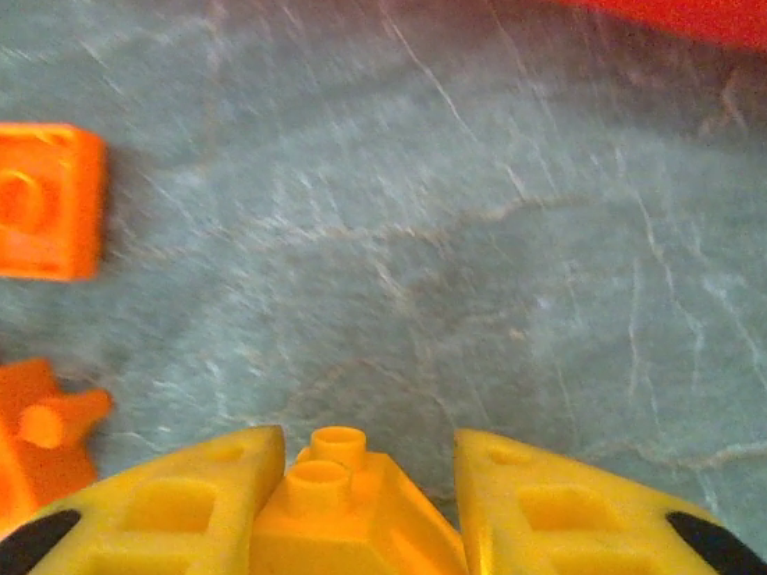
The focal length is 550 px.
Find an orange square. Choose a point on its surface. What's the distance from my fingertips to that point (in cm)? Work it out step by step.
Where the fingertips would meet: at (372, 453), depth ≈ 9.3 cm
Orange square: at (17, 212), depth ≈ 11.7 cm
Ahead = object depth − fingertip depth = 11.7 − 9.3 = 2.4 cm
Right of the fingertips ≈ -7.7 cm
Down from the fingertips ≈ -4.3 cm
Distance = √(ahead² + right² + down²) = √(2.4² + (-7.7)² + (-4.3)²) = 9.1 cm
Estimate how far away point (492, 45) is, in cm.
11.2
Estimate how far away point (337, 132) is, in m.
0.12
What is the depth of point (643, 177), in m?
0.11
